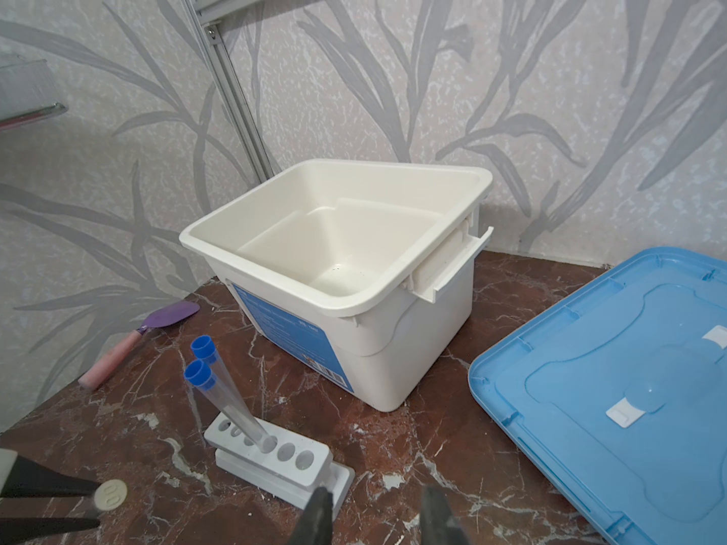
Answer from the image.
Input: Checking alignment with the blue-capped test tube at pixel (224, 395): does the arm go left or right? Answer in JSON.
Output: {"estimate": "left"}
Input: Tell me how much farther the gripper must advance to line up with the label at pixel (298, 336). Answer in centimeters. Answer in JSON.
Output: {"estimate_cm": 26.7}
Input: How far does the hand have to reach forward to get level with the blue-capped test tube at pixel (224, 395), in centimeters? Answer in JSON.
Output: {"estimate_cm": 14.7}
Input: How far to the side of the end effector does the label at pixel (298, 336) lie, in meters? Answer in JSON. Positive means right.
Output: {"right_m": -0.078}
